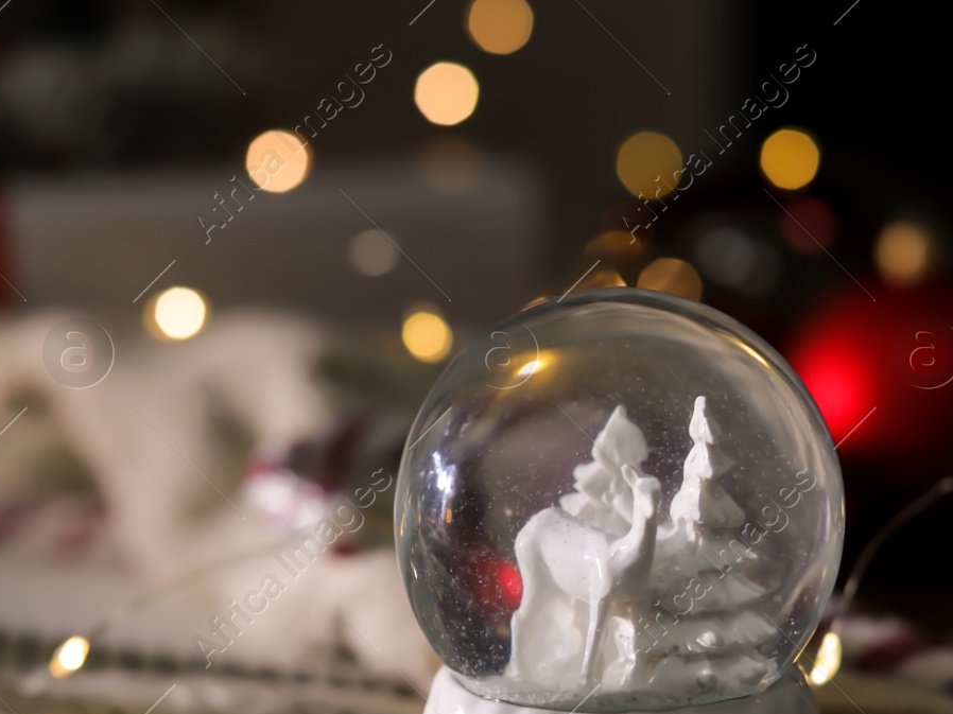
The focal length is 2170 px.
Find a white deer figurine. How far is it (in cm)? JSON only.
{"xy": [579, 579], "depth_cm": 28.8}
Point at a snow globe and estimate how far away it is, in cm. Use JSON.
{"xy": [624, 630], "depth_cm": 28.6}
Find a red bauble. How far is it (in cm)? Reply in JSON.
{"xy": [928, 377], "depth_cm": 45.2}
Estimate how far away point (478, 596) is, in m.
0.298
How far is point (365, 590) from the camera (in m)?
0.381
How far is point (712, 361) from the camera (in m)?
0.296
